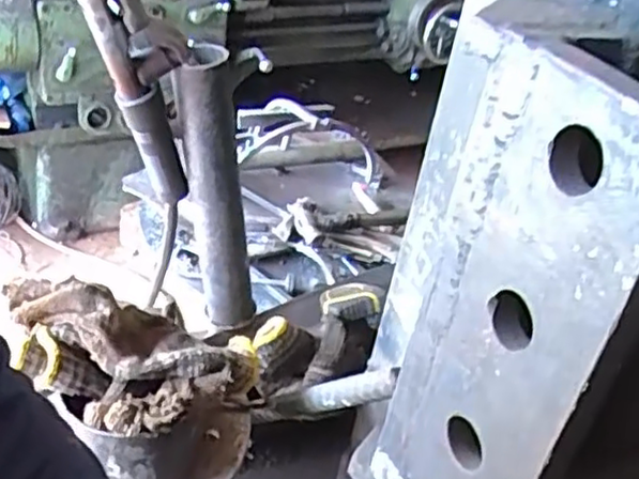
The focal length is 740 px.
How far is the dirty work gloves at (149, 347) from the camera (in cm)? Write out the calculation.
Edge pixels: (10, 311), (265, 404)
Physical span ≈ 20.8 cm
Apparent span = √((265 - 10)² + (404 - 311)²) = 271 px
Depth = focal length · physical span / apparent span = 740 · 20.8 / 271 = 56.8 cm
